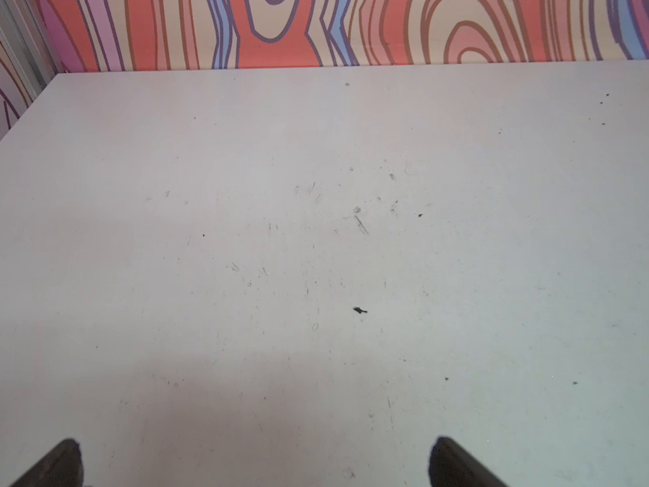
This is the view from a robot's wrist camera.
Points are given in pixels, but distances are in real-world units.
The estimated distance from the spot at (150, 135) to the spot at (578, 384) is 32.7 cm.
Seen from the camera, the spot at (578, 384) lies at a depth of 18.8 cm.
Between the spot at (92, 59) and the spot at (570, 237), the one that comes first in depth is the spot at (570, 237).
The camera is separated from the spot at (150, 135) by 29.6 cm.
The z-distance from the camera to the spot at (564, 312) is 21.4 cm.
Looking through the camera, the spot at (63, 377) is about 15.8 cm away.
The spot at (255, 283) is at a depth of 20.6 cm.
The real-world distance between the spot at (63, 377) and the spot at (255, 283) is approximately 11.2 cm.
